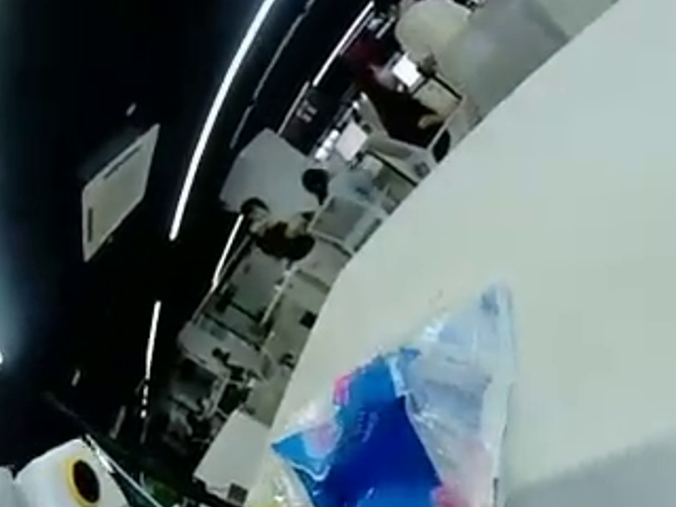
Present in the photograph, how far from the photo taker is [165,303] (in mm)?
5697

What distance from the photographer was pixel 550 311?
29.6 cm

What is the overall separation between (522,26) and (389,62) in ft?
7.391

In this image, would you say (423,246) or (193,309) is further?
(193,309)

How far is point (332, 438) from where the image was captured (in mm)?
186

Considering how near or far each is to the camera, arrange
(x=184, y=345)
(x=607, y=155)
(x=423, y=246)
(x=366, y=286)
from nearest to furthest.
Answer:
(x=607, y=155)
(x=423, y=246)
(x=366, y=286)
(x=184, y=345)

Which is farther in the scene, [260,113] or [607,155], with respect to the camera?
[260,113]

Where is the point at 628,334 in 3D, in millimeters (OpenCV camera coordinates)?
(162, 43, 210)

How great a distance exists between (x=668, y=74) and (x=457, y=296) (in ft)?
1.086

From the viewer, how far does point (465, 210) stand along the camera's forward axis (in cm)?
63.2

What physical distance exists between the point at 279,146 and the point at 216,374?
3.015m

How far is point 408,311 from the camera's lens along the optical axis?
0.585 m

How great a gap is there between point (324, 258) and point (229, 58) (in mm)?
2278

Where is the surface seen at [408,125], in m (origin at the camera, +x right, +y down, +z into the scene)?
(0.407, -0.811, 2.726)

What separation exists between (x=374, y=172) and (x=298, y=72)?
2.846 m

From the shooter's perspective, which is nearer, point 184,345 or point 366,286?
point 366,286

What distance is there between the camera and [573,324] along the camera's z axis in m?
0.263

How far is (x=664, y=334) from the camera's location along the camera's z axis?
0.184 metres

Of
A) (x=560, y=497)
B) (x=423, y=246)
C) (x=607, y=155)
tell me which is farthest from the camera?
(x=423, y=246)

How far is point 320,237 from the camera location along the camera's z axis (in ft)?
11.835

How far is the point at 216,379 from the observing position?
217.58 inches

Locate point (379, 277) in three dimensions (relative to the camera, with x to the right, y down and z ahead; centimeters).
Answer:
(8.2, 4.8, 88.0)

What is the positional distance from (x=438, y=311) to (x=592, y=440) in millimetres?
303
